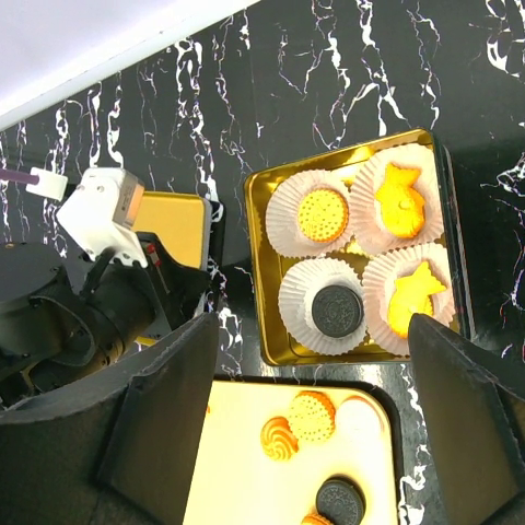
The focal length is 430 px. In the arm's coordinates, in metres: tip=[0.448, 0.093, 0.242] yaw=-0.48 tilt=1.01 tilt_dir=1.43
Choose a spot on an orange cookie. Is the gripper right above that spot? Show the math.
Orange cookie: at (280, 443)
Spot straight below the gripper: (441, 303)
Error right in the picture ≈ -0.155 m
Error up in the picture ≈ -0.133 m
Picture right, in the arm's axes = (cos(yaw), sin(yaw)) = (cos(-0.48), sin(-0.48)) = (0.887, -0.462)
Picture up, in the arm's axes = (-sin(yaw), cos(yaw)) = (0.462, 0.887)
Move = error right × picture right + error up × picture up = -0.155 × (0.887, -0.462) + (-0.133) × (0.462, 0.887) = (-0.199, -0.046) m
Goal = tip + move = (0.448, 0.093) + (-0.199, -0.046) = (0.249, 0.047) m
Length of the move = √((-0.199)² + (-0.046)²) = 0.204 m
Lined up (within 0.02 m)? 0.204 ≥ 0.02, so no
